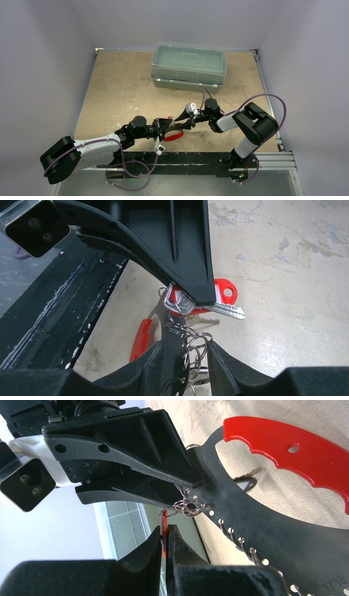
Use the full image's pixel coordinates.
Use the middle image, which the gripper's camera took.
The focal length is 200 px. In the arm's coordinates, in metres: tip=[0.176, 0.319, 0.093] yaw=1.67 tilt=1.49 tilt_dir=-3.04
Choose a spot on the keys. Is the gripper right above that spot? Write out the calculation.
Keys: pixel (222, 308)
Where the gripper would land: (185, 337)
Gap right in the picture ≈ 0.023 m
Gap up in the picture ≈ 0.008 m
Picture right, in the arm's axes = (cos(yaw), sin(yaw)) = (cos(1.67), sin(1.67)) = (-0.099, 0.995)
Picture up, in the arm's axes = (-sin(yaw), cos(yaw)) = (-0.995, -0.099)
Move = gap right × picture right + gap up × picture up = 0.023 × (-0.099, 0.995) + 0.008 × (-0.995, -0.099) = (-0.010, 0.022) m
New position = tip + move = (0.176, 0.319) + (-0.010, 0.022) = (0.166, 0.341) m
Distance to move = √((-0.010)² + 0.022²) = 0.024 m
Lined up (within 0.02 m)? 0.024 ≥ 0.02, so no
